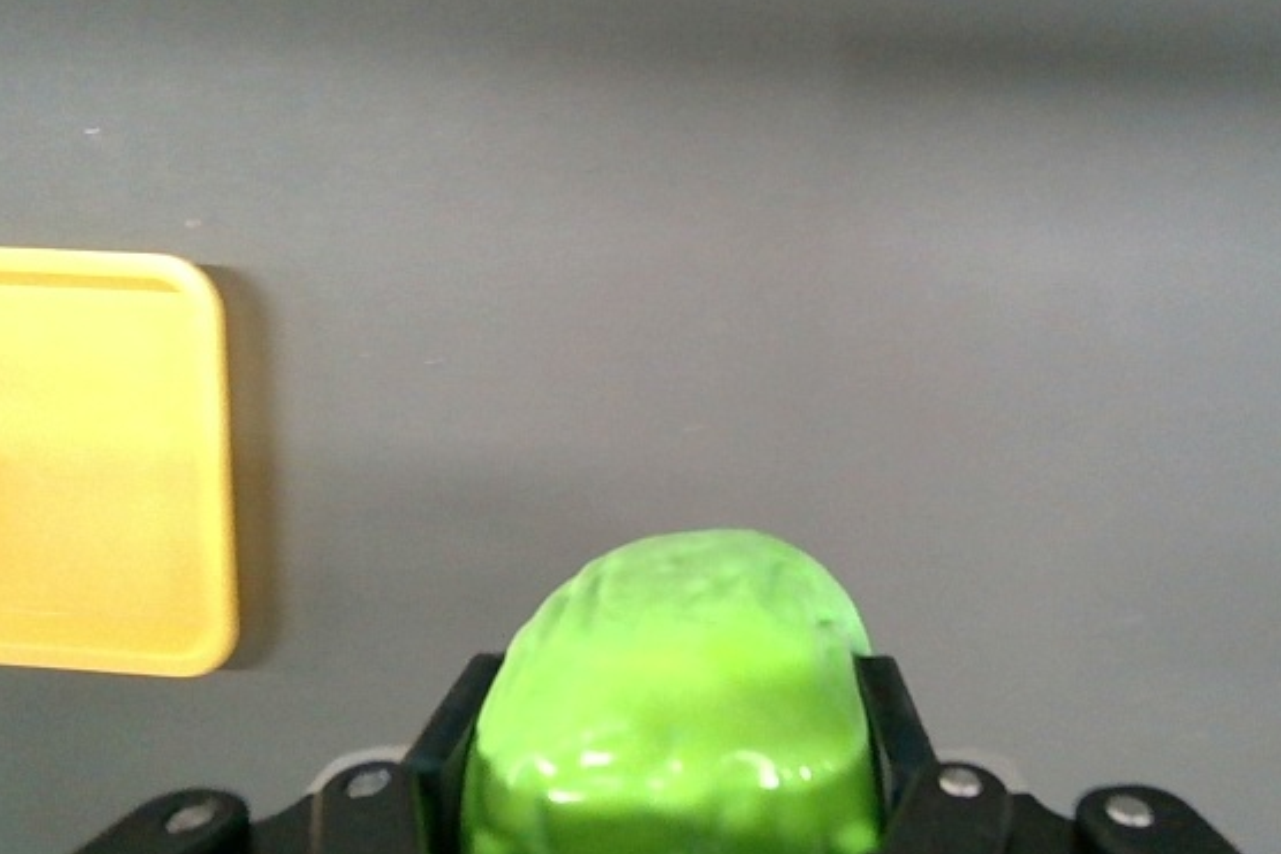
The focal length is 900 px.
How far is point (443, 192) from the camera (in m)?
0.522
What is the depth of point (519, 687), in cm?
12.7
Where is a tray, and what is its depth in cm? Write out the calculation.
Location: (107, 473)
Edge pixels: (109, 254), (109, 671)
Size in pixels = 671 - 254 = 417 px
Real size ~ 26.8 cm
Distance from the camera = focal length * real size / size in pixels = 900 * 26.8 / 417 = 57.8 cm
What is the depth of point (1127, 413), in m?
0.516
